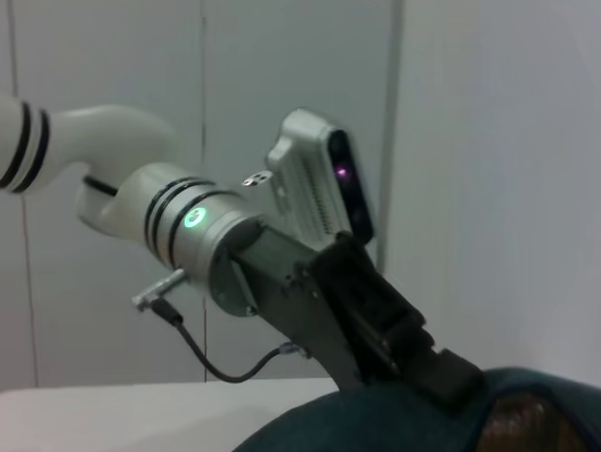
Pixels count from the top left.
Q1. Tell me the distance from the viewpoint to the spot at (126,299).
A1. Roughly 1367 millimeters from the viewpoint.

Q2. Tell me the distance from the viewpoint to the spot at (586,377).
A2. Roughly 603 millimeters from the viewpoint.

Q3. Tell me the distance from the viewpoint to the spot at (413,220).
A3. Roughly 1020 millimeters from the viewpoint.

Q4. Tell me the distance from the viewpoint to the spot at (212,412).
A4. Roughly 667 millimeters from the viewpoint.

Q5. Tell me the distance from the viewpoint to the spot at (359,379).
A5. Roughly 384 millimeters from the viewpoint.

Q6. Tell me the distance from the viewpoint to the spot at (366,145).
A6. Roughly 1268 millimeters from the viewpoint.

